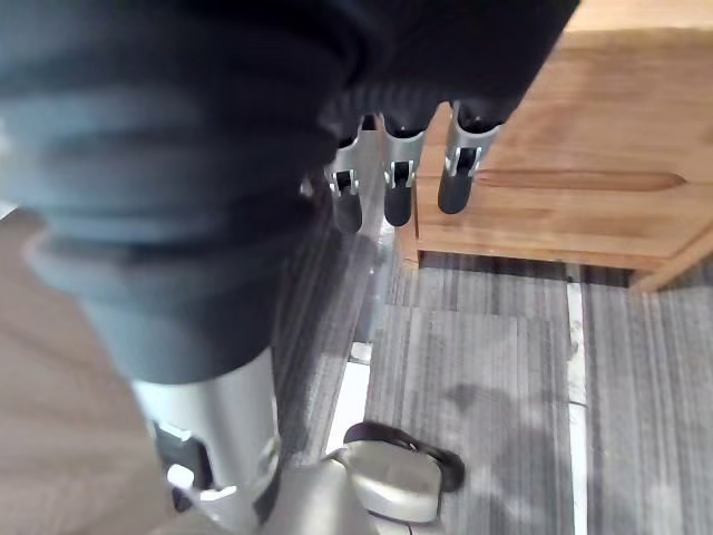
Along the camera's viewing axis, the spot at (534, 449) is 0.612 meters out.
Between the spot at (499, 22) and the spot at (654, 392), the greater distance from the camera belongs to the spot at (654, 392).
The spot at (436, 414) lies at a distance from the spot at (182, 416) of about 0.647 meters.
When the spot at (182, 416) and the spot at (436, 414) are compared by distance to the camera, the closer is the spot at (182, 416).
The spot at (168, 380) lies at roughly 0.080 meters from the camera.
